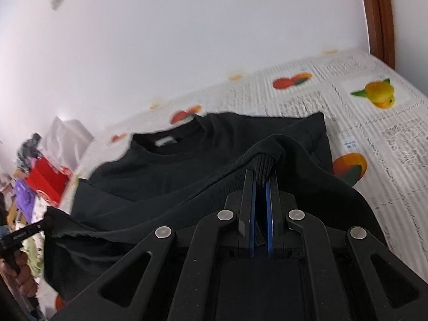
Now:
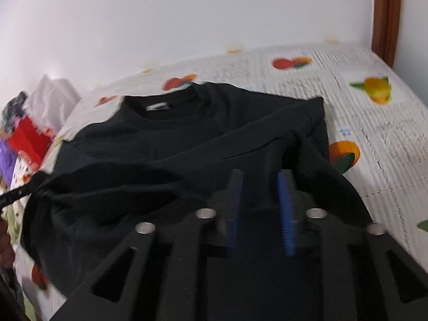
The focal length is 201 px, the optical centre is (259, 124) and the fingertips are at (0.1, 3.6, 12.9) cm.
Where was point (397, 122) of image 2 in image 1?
[403, 124]
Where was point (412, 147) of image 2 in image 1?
[421, 147]
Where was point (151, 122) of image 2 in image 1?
[161, 156]
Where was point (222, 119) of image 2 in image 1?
[226, 147]
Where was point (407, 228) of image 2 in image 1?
[423, 235]
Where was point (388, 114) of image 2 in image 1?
[393, 117]
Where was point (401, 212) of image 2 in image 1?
[415, 219]
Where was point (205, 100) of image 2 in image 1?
[208, 131]
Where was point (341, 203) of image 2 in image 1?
[347, 216]
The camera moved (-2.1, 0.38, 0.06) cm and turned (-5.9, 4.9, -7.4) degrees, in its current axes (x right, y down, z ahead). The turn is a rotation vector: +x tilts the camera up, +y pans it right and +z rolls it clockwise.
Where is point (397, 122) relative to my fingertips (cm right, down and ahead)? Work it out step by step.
Same point in image 1: (403, 124)
Lens distortion: large, but it mostly cancels out here
Corrected for the turn = (403, 124) rotated by (5.9, -4.9, 7.4) degrees = (379, 120)
Shift in x = 379 - 397 = -18 px
Pixels from centre = 379 - 259 = 120 px
Depth = (focal length * move right - pixels from centre * move ahead) / shift = (201 * (-2.1) - 120 * 0.06) / (-18) = (-422.1 - 7.2) / (-18) = -429.3 / (-18) = 23.9 cm
Right of the camera ~ 19.7 cm
Down from the camera ~ -0.4 cm
From the fingertips = (right, down, depth) - fingertips = (19.7, -0.4, 23.9) - (0.1, 3.6, 12.9) = (19.6, -4.0, 11.0) cm
If I closed now, would that point be between the fingertips? no
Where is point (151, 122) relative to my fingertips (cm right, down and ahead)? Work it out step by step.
Same point in image 1: (161, 156)
Lens distortion: too large to triangulate
Depth ~ 30.2 cm
Right of the camera ~ -18.0 cm
Down from the camera ~ -0.4 cm
From the fingertips = (right, down, depth) - fingertips = (-18.0, -0.4, 30.2) - (0.1, 3.6, 12.9) = (-18.1, -4.0, 17.3) cm
If I closed now, would that point be between the fingertips? no
